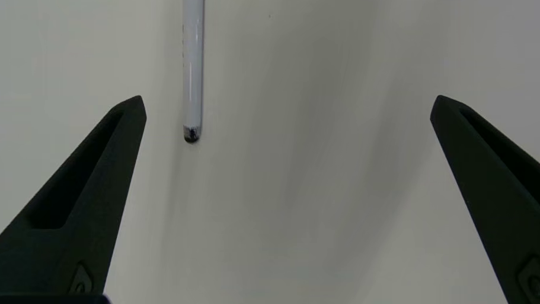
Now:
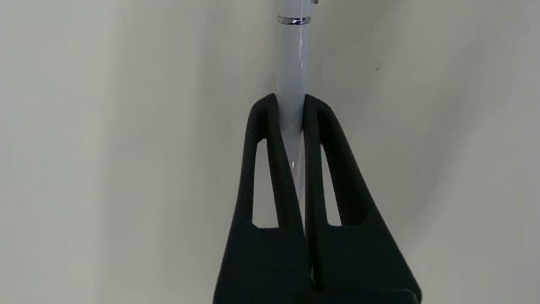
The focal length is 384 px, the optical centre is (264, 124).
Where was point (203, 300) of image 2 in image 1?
[158, 234]
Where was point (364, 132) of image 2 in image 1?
[270, 67]
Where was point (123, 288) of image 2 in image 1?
hidden
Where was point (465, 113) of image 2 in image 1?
[344, 47]
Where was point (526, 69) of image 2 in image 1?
[383, 8]
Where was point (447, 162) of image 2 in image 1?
[338, 90]
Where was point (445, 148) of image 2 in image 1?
[335, 78]
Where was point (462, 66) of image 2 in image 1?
[335, 8]
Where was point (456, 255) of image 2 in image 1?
[361, 176]
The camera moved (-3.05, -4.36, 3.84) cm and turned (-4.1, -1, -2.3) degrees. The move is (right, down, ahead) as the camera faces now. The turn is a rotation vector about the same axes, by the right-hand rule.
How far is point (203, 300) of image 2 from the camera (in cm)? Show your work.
In image 1: (158, 234)
Lens distortion: small
Without the rotation = (158, 234) rotated by (4.1, 1, 2.3) degrees = (163, 200)
Disparity in y = 200 - 300 = -100 px
Pixels from centre = 200 - 124 = 76 px
Depth = (focal length * move down - pixels from centre * move ahead) / disparity = (384 * (-4.36) - 76 * 3.84) / (-100) = (-1674.24 - 291.84) / (-100) = -1966.08 / (-100) = 19.7 cm
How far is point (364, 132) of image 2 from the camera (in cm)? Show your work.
In image 1: (270, 67)
Lens distortion: small
Without the rotation = (270, 67) rotated by (4.1, 1, 2.3) degrees = (280, 39)
Disparity in y = 39 - 132 = -93 px
Pixels from centre = 39 - 124 = -85 px
Depth = (focal length * move down - pixels from centre * move ahead) / disparity = (384 * (-4.36) - (-85) * 3.84) / (-93) = (-1674.24 - (-326.4)) / (-93) = -1347.84 / (-93) = 14.5 cm
